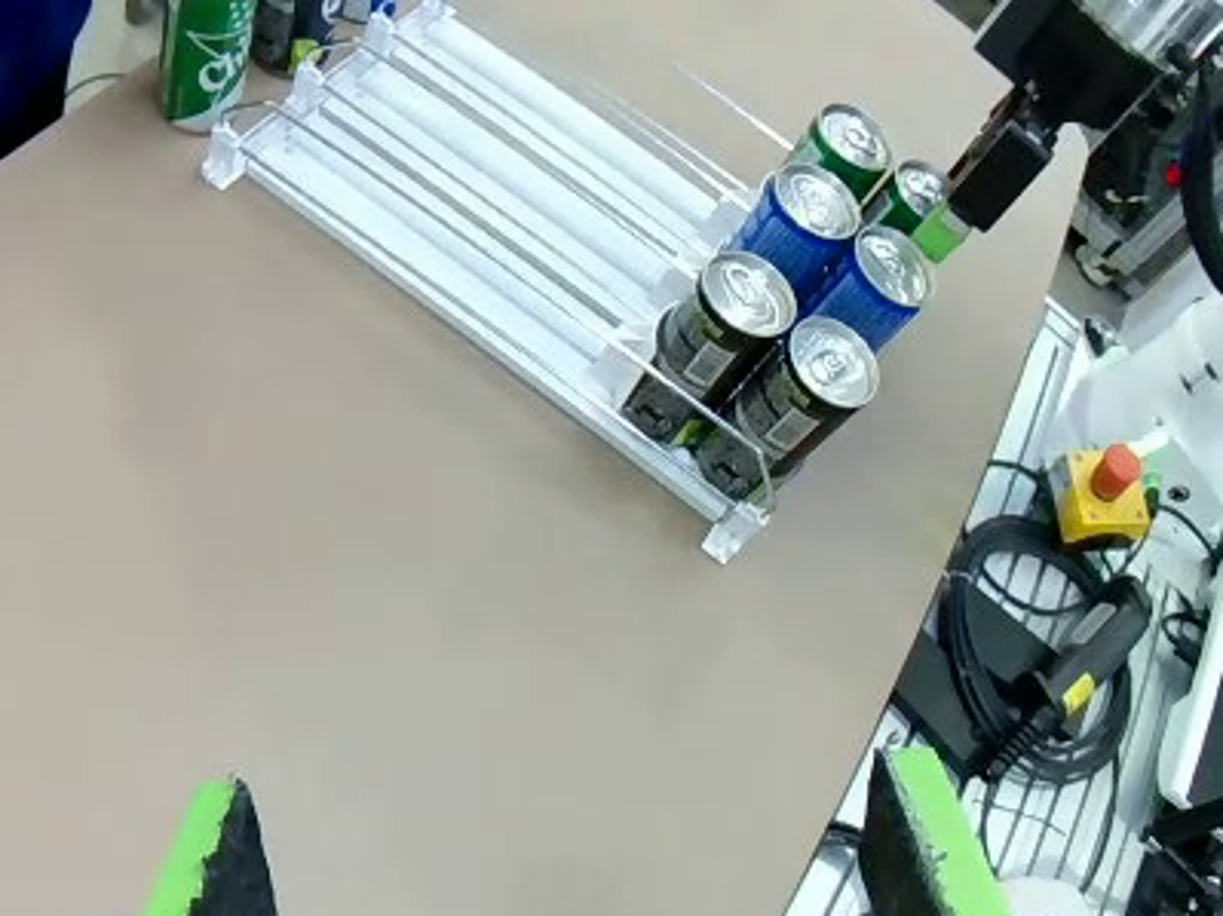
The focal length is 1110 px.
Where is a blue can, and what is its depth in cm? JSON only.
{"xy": [804, 219], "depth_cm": 54.7}
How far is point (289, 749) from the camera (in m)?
0.496
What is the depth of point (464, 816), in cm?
50.5
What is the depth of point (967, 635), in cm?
80.4
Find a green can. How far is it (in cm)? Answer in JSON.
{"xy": [844, 142], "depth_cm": 58.6}
